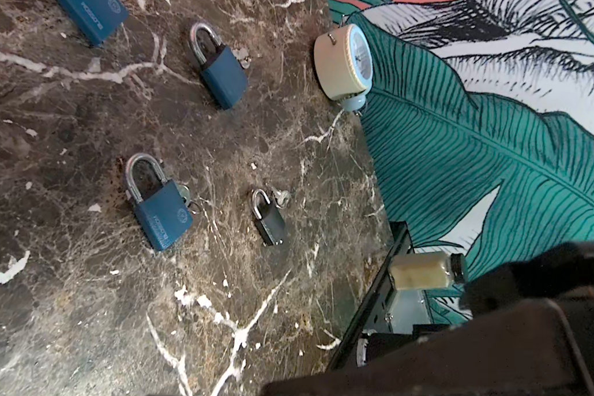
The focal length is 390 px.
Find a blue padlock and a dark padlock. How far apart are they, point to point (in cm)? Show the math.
Blue padlock: at (219, 68), depth ≈ 34.2 cm
Dark padlock: at (269, 217), depth ≈ 37.7 cm
Gap in the image plane ≈ 13.3 cm
Depth gap = 37.7 − 34.2 = 3.5 cm
Straight-line distance = √(gap in the image plane² + depth gap²) = √(13.3² + 3.5²) = 13.8 cm
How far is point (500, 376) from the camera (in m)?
0.096
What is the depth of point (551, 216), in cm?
60.0
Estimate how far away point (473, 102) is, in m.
0.604
